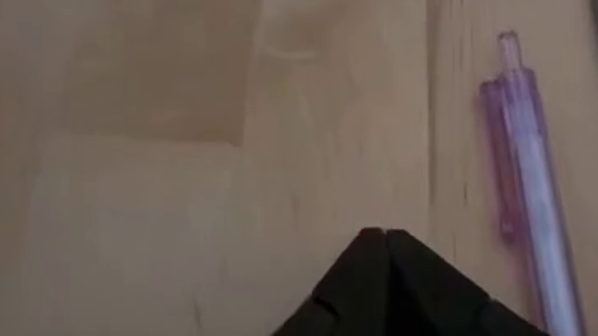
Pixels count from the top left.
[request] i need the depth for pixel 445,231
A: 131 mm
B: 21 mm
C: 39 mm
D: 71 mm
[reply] A
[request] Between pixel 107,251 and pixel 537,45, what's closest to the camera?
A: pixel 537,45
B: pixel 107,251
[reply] B
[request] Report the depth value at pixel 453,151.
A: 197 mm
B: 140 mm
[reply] B
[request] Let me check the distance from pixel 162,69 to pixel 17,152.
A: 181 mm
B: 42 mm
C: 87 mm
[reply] B
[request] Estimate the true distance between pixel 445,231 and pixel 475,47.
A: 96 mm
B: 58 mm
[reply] B
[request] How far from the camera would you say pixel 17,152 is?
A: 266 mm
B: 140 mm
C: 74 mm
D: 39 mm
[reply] B
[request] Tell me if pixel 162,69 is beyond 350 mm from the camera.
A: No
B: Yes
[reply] A
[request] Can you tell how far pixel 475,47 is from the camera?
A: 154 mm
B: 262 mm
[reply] A
